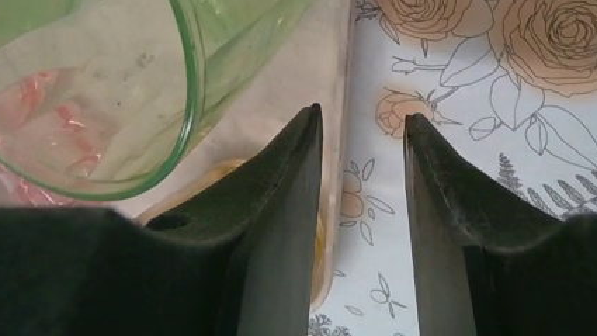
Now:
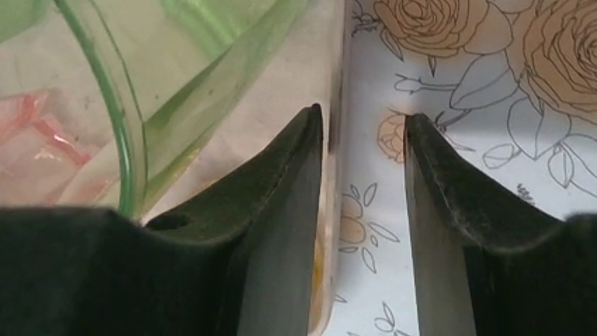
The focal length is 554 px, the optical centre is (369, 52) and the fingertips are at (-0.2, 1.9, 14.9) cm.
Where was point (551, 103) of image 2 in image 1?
[527, 78]
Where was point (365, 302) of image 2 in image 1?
[363, 275]
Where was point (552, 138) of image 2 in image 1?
[529, 110]
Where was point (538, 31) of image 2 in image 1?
[515, 15]
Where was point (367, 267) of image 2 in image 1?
[364, 240]
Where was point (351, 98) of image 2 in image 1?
[353, 79]
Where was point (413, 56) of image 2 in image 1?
[408, 40]
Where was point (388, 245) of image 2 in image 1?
[384, 217]
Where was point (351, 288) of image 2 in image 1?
[350, 262]
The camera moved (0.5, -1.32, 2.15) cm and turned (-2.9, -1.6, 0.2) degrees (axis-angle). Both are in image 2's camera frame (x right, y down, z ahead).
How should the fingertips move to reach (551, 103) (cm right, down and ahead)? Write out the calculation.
Same point in image 1: (527, 78)
Lens distortion: small
Corrected for the turn = (527, 78) rotated by (2.9, 1.6, -0.2) degrees = (544, 49)
Disparity in y = 49 - 103 = -54 px
Pixels from centre = 49 - 52 = -3 px
Depth = (focal length * move down - pixels from centre * move ahead) / disparity = (554 * (-1.32) - (-3) * 2.15) / (-54) = (-731.28 - (-6.45)) / (-54) = -724.83 / (-54) = 13.4 cm
Right of the camera = (x - centre x) * depth / focal length = (551 - 369) * 13.4 / 554 = 4.4 cm
Down from the camera = (y - centre y) * depth / focal length = (103 - 52) * 13.4 / 554 = 1.2 cm
Offset = (right, down, depth) - fingertips = (4.4, 1.2, 13.4) - (-0.2, 1.9, 14.9) = (4.6, -0.7, -1.5) cm
Between the fingers? maybe
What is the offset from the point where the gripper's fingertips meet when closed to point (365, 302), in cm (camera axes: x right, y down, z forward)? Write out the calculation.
Same point in image 1: (363, 275)
Lens distortion: small
Corrected for the turn = (363, 275) rotated by (2.9, 1.6, -0.2) degrees = (379, 243)
Disparity in y = 243 - 302 = -59 px
Pixels from centre = 243 - 52 = 191 px
Depth = (focal length * move down - pixels from centre * move ahead) / disparity = (554 * (-1.32) - 191 * 2.15) / (-59) = (-731.28 - 410.65) / (-59) = -1141.93 / (-59) = 19.4 cm
Right of the camera = (x - centre x) * depth / focal length = (365 - 369) * 19.4 / 554 = -0.1 cm
Down from the camera = (y - centre y) * depth / focal length = (302 - 52) * 19.4 / 554 = 8.8 cm
Offset = (right, down, depth) - fingertips = (-0.1, 8.8, 19.4) - (-0.2, 1.9, 14.9) = (0.1, 6.9, 4.5) cm
Between the fingers? no
